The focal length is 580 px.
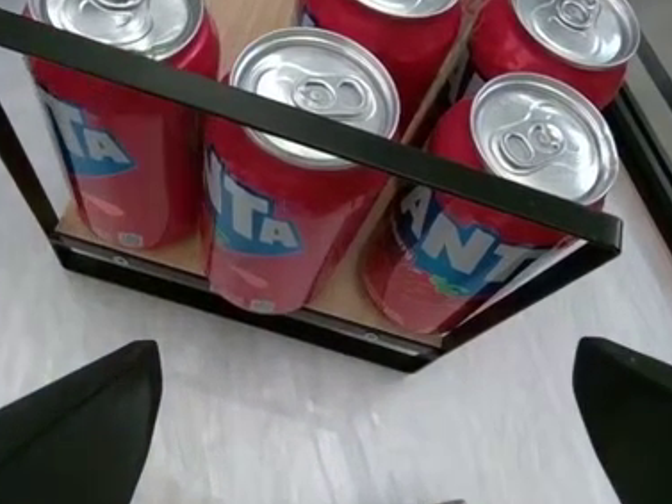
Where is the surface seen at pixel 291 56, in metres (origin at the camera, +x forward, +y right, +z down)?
(0.189, -0.015, -0.063)

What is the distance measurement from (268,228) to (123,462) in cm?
11.7

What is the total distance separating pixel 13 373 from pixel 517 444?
0.267 m

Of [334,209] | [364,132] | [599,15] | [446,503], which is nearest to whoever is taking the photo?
[364,132]

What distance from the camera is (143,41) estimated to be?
17.4 centimetres

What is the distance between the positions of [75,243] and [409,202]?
16.2cm

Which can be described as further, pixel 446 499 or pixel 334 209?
pixel 446 499

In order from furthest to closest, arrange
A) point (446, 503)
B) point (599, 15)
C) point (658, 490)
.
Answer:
point (446, 503) > point (599, 15) > point (658, 490)

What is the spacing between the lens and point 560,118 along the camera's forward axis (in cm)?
20.4

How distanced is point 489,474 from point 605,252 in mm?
174

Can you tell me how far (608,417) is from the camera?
0.331 feet

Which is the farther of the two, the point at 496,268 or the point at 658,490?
the point at 496,268

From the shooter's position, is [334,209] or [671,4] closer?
[334,209]

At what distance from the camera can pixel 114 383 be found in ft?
0.270

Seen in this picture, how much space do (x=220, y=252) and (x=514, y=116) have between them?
11.9cm

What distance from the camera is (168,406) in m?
0.286

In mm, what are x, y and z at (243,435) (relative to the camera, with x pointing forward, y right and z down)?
(289, -47, 93)

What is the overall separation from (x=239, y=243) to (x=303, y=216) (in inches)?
1.37

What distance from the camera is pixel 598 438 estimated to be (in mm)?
104

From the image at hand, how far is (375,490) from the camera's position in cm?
29.0

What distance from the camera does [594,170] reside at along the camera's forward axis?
0.648 ft

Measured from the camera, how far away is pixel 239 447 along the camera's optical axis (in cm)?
28.6

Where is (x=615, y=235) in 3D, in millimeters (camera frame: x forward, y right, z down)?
(174, 82, -5)
